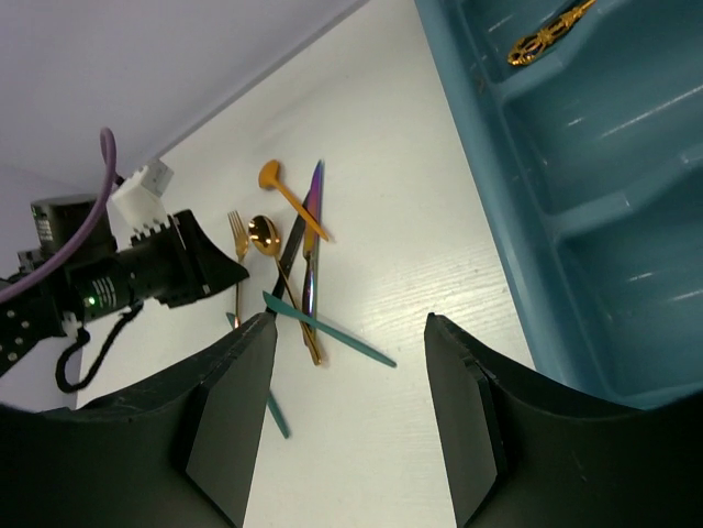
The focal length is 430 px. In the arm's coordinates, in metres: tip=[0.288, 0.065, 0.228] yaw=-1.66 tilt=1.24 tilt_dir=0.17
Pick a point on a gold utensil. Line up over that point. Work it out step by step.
Gold utensil: pixel (269, 180)
Where the gripper would land: (534, 362)
Error right in the picture ≈ -0.293 m
Error up in the picture ≈ 0.240 m
Picture right, in the arm's axes = (cos(yaw), sin(yaw)) = (cos(-1.66), sin(-1.66)) = (-0.089, -0.996)
Picture up, in the arm's axes = (-sin(yaw), cos(yaw)) = (0.996, -0.089)
Move = error right × picture right + error up × picture up = -0.293 × (-0.089, -0.996) + 0.240 × (0.996, -0.089) = (0.265, 0.270) m
New position = tip + move = (0.288, 0.065) + (0.265, 0.270) = (0.553, 0.335) m
Distance to move = √(0.265² + 0.270²) = 0.378 m
Lined up before moving (within 0.02 m)? 0.378 ≥ 0.02, so no
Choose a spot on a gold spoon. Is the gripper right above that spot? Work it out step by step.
Gold spoon: pixel (265, 237)
Where the gripper would land: (534, 362)
Error right in the picture ≈ -0.288 m
Error up in the picture ≈ 0.161 m
Picture right, in the arm's axes = (cos(yaw), sin(yaw)) = (cos(-1.66), sin(-1.66)) = (-0.089, -0.996)
Picture up, in the arm's axes = (-sin(yaw), cos(yaw)) = (0.996, -0.089)
Move = error right × picture right + error up × picture up = -0.288 × (-0.089, -0.996) + 0.161 × (0.996, -0.089) = (0.186, 0.273) m
New position = tip + move = (0.288, 0.065) + (0.186, 0.273) = (0.474, 0.338) m
Distance to move = √(0.186² + 0.273²) = 0.330 m
Lined up (within 0.02 m)? 0.330 ≥ 0.02, so no
